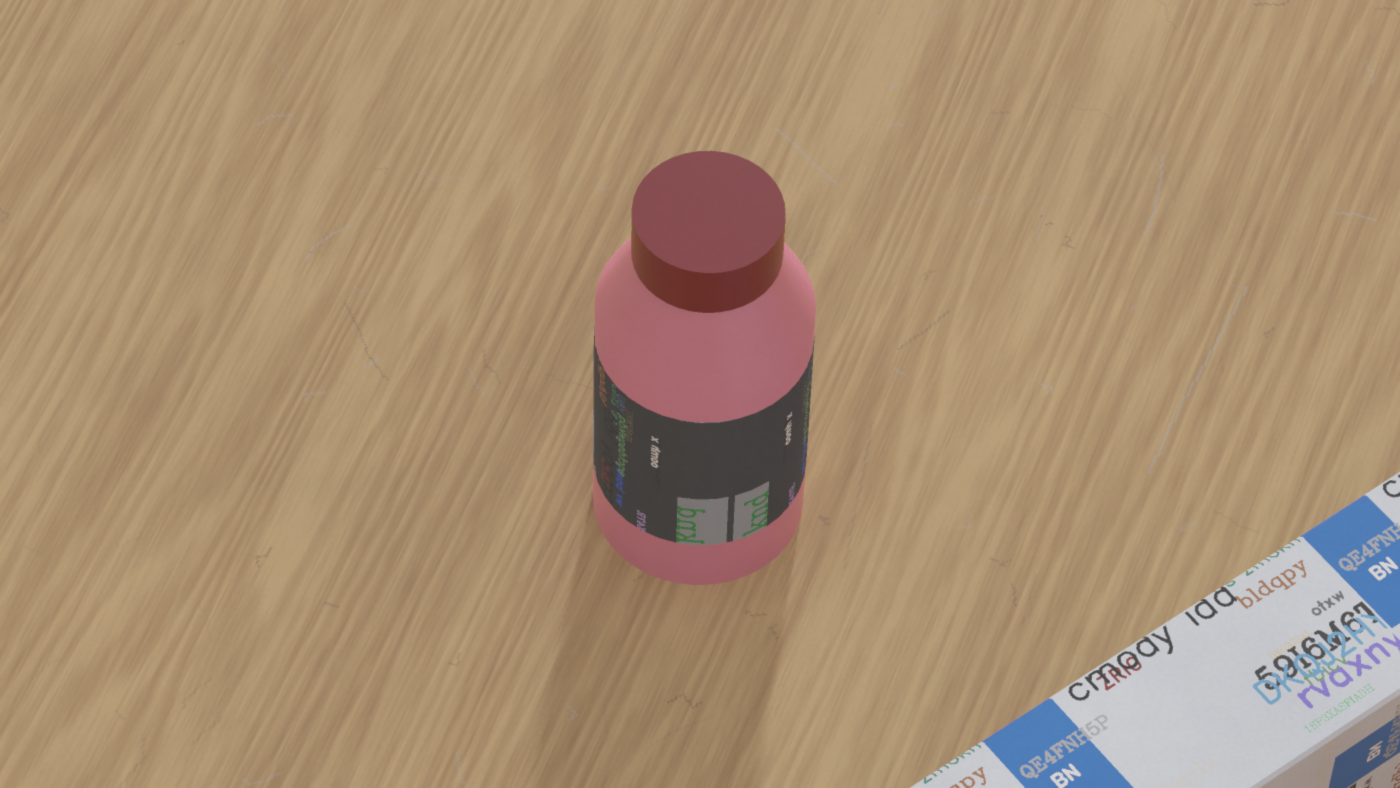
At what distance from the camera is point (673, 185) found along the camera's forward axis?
3.376 feet

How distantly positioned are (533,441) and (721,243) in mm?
107

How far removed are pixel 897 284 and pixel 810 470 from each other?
53 mm

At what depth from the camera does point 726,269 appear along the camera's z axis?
1017 mm

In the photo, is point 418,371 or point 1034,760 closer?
point 1034,760

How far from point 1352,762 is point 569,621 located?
0.16 metres

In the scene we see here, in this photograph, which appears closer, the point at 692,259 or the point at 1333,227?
the point at 692,259

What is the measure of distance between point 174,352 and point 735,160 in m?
0.15

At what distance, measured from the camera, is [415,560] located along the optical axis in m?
1.09

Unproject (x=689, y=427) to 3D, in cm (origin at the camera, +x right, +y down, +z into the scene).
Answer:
(-0.2, 0.7, 104.7)

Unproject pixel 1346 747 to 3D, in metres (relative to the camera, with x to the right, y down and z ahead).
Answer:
(0.127, 0.069, 1.033)

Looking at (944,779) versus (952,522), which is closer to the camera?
(944,779)

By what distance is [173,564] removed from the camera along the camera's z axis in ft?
3.59

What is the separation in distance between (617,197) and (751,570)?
102 mm

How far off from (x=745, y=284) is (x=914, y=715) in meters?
0.11

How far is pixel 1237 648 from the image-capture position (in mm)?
1036

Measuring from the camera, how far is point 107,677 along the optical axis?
107.7 centimetres

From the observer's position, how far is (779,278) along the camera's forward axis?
1.03m

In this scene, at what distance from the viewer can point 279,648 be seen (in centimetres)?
108.2

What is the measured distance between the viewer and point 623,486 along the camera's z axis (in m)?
1.07

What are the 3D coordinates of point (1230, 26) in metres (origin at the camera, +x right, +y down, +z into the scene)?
(0.119, -0.082, 1.183)
